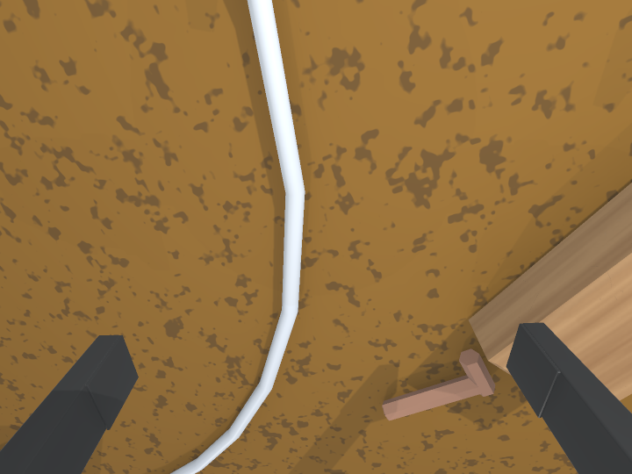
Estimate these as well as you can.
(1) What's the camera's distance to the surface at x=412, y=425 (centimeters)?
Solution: Approximately 15.8 cm.
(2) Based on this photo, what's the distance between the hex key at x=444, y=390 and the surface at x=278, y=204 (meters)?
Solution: Around 0.101 m.
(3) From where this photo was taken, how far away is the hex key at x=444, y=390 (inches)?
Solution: 5.5 in, roughly.
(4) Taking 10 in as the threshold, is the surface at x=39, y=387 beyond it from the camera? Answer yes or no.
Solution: No.
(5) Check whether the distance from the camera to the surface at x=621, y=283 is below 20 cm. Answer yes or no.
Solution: Yes.
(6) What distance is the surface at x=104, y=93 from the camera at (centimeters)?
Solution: Somewhere near 10.3 cm.
